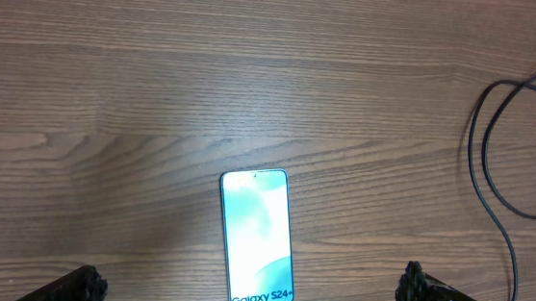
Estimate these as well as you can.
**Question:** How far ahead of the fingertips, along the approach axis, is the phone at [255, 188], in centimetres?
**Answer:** 23.4 cm

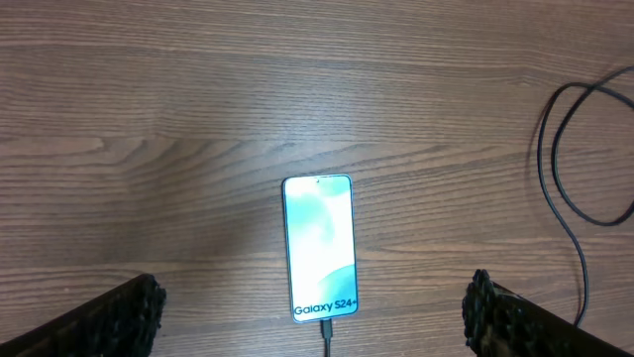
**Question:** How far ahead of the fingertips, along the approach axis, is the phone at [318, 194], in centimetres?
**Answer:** 23.4 cm

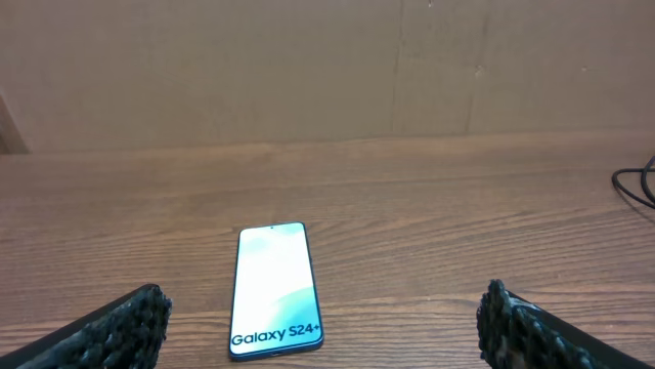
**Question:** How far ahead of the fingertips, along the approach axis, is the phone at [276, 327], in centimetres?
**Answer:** 12.0 cm

